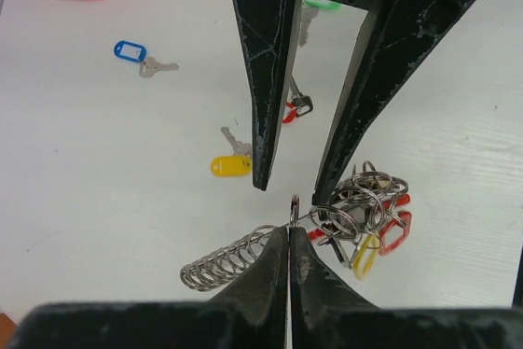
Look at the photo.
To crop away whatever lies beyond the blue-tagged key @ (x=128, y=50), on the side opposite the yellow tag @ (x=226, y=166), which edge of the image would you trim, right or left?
left

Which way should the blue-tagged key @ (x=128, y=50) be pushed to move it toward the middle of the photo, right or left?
right

